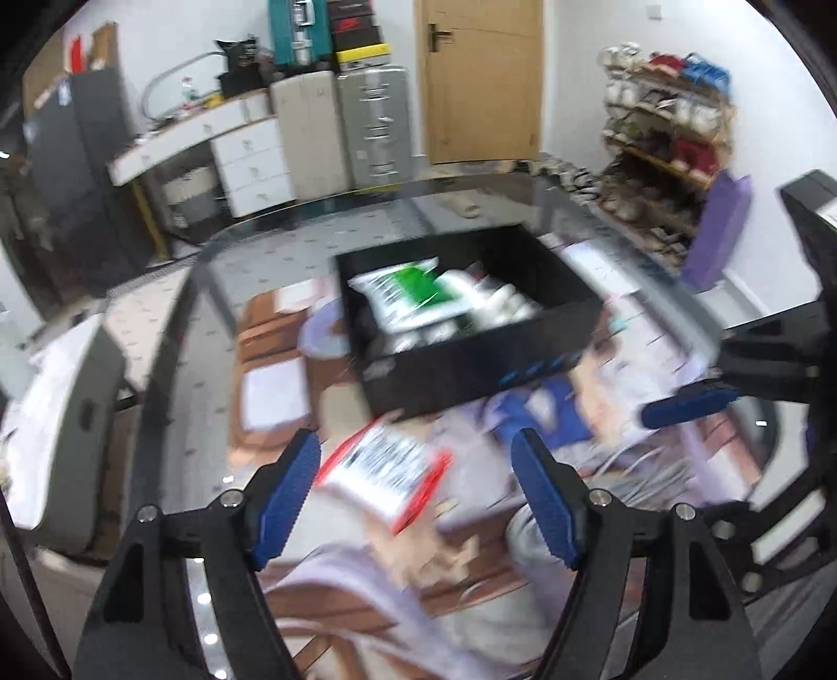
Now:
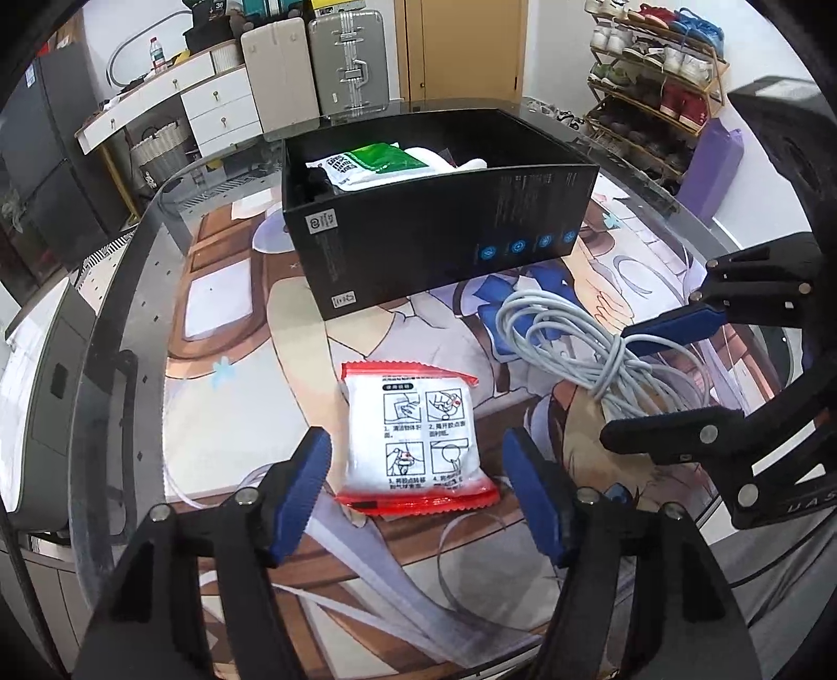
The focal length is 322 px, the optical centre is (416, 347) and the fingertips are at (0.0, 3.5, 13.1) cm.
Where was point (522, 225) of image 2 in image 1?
[538, 355]
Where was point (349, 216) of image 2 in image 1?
[402, 362]
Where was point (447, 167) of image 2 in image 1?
[478, 299]
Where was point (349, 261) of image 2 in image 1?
[400, 390]
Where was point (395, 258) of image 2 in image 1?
[436, 387]
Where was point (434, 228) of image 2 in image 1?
[467, 366]
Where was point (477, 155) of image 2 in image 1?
[503, 281]
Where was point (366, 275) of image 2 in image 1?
[413, 398]
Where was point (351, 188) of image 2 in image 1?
[399, 326]
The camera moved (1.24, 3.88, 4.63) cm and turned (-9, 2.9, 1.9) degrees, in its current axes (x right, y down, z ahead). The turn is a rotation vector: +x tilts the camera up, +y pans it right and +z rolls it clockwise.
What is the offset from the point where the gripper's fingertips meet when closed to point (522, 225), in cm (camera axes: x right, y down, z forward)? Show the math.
Same point in image 1: (538, 355)
Lens distortion: too large to triangulate
Estimated depth: about 17.0 cm
Right of the camera: about 6.2 cm
Down from the camera: about -7.1 cm
From the fingertips = (right, down, depth) - fingertips = (6.2, -7.1, 17.0) - (0.0, 3.5, 13.1) = (6.2, -10.6, 3.9) cm
Would closing now pinch that exact spot? no
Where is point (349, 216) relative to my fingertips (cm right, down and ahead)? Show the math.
Same point in image 1: (402, 362)
Lens distortion: too large to triangulate
Estimated depth: about 13.0 cm
Right of the camera: about -2.9 cm
Down from the camera: about -5.7 cm
From the fingertips = (right, down, depth) - fingertips = (-2.9, -5.7, 13.0) - (0.0, 3.5, 13.1) = (-2.9, -9.2, -0.1) cm
Would closing now pinch that exact spot? no
